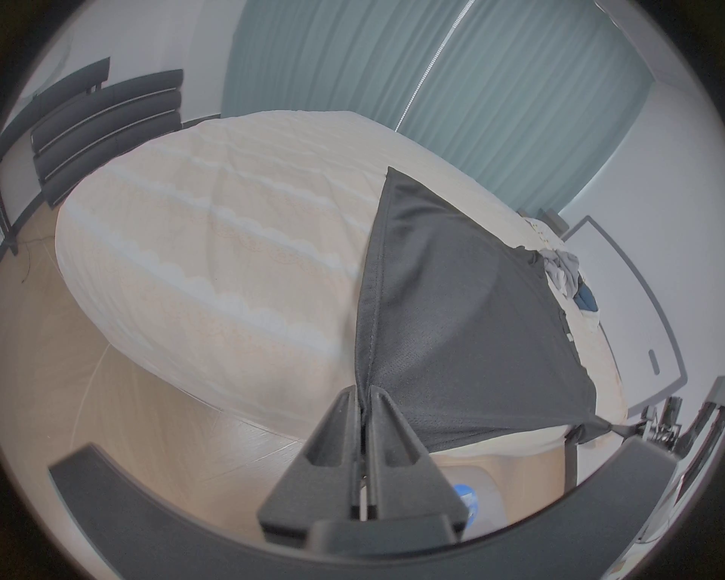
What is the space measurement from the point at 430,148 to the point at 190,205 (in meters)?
1.652

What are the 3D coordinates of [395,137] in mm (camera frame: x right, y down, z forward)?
(176, -785, 839)

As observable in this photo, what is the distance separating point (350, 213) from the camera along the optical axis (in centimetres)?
23.5

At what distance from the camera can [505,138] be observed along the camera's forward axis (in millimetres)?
1047

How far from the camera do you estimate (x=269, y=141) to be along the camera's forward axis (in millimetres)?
286

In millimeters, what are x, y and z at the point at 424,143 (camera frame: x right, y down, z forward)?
(482, -1116, 1235)

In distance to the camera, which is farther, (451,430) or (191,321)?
(451,430)

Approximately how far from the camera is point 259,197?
0.186m

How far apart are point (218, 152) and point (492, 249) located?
1.569ft

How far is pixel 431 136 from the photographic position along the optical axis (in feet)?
3.903

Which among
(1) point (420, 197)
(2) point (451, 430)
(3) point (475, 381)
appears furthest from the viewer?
(1) point (420, 197)

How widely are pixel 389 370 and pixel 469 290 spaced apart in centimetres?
14.9

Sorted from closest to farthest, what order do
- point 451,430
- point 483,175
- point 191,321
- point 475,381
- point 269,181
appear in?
1. point 191,321
2. point 451,430
3. point 475,381
4. point 269,181
5. point 483,175

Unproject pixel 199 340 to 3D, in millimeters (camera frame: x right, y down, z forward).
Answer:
(-105, 33, 103)

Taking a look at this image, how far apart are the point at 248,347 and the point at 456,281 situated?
21.6cm

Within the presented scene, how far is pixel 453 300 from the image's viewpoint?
19.5 centimetres

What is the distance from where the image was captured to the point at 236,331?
11.4 centimetres

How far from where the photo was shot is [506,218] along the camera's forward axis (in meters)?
0.766

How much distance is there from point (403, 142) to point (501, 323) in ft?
3.135

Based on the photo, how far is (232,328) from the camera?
11.3 centimetres

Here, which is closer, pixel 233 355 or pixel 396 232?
pixel 233 355

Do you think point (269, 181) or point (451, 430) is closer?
point (451, 430)

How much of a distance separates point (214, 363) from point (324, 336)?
77 millimetres
